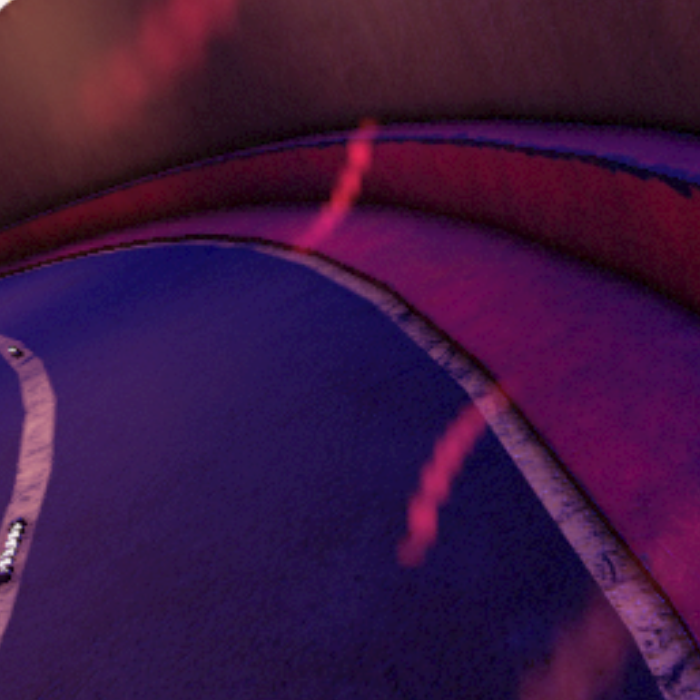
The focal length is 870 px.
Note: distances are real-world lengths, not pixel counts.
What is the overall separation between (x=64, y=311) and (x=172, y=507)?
13.1 m

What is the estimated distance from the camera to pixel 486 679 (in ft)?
15.5

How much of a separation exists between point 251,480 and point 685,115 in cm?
490

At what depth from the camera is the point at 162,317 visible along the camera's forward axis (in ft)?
51.0

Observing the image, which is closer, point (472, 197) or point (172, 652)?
point (172, 652)

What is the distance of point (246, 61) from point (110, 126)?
951cm

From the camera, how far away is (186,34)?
822 inches

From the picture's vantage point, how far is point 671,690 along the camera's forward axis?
413 centimetres

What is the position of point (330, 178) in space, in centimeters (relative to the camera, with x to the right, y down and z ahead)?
(-34, -341, 1705)

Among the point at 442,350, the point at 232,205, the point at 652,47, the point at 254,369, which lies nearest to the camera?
the point at 652,47

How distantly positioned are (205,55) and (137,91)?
185 inches

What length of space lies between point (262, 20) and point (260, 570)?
1359cm

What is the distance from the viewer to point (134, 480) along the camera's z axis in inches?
368

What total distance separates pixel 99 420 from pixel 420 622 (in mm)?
7426

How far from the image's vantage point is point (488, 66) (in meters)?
10.4

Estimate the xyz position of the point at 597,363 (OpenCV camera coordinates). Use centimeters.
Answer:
(200, 10, 692)

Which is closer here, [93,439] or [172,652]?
[172,652]

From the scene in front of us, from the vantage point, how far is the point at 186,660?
609cm

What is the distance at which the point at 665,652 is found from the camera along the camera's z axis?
4.34m

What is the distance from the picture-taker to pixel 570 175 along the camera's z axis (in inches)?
323

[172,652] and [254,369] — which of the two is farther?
[254,369]

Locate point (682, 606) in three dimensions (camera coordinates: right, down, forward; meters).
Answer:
(1.67, 1.27, 4.36)

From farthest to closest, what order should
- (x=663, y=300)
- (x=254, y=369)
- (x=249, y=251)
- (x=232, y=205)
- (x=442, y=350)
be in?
(x=232, y=205) → (x=249, y=251) → (x=254, y=369) → (x=442, y=350) → (x=663, y=300)
